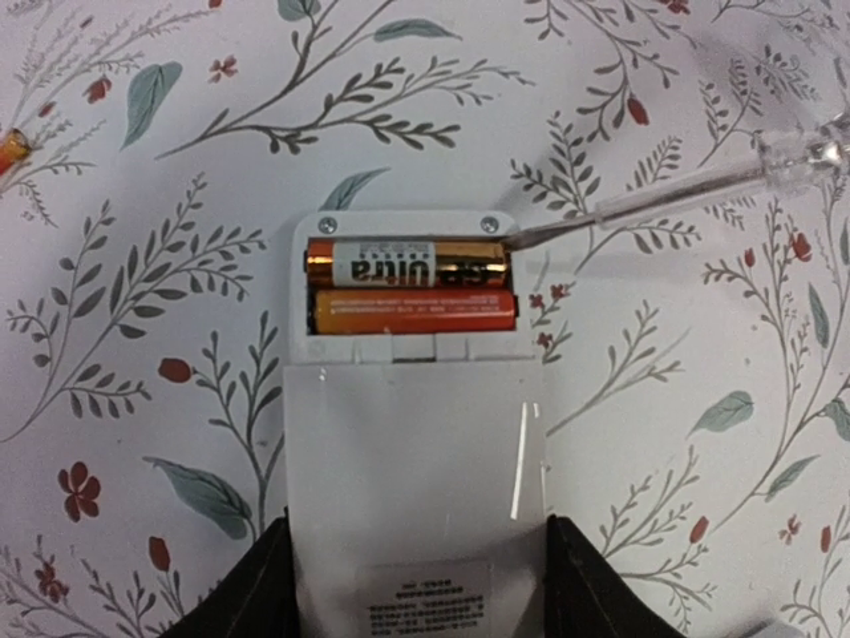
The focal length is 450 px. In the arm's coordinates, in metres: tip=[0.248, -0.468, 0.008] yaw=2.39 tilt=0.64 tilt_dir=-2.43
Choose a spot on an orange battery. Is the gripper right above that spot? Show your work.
Orange battery: pixel (349, 311)
Spot straight below the gripper: (423, 542)
Offset right in the image ~ -0.016 m
Offset up in the image ~ 0.051 m
Image right, in the arm's axes = (cos(yaw), sin(yaw)) = (cos(2.39), sin(2.39)) = (-0.731, 0.683)
Image up, in the arm's axes = (-sin(yaw), cos(yaw)) = (-0.683, -0.731)
Move = offset right * image right + offset up * image up = -0.016 * (-0.731, 0.683) + 0.051 * (-0.683, -0.731) = (-0.023, -0.048) m
Target = tip + move = (0.248, -0.468) + (-0.023, -0.048) = (0.225, -0.516) m
Distance to move = sqrt((-0.023)**2 + (-0.048)**2) = 0.053 m
Lined up (within 0.02 m)? 0.053 >= 0.02, so no
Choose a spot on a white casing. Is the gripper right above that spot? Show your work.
White casing: pixel (415, 457)
Spot straight below the gripper: (423, 542)
Offset right in the image ~ -0.004 m
Offset up in the image ~ 0.021 m
Image right, in the arm's axes = (cos(yaw), sin(yaw)) = (cos(2.39), sin(2.39)) = (-0.731, 0.683)
Image up, in the arm's axes = (-sin(yaw), cos(yaw)) = (-0.683, -0.731)
Move = offset right * image right + offset up * image up = -0.004 * (-0.731, 0.683) + 0.021 * (-0.683, -0.731) = (-0.011, -0.018) m
Target = tip + move = (0.248, -0.468) + (-0.011, -0.018) = (0.237, -0.486) m
Distance to move = sqrt((-0.011)**2 + (-0.018)**2) = 0.021 m
Lined up (within 0.02 m)? 0.021 >= 0.02, so no
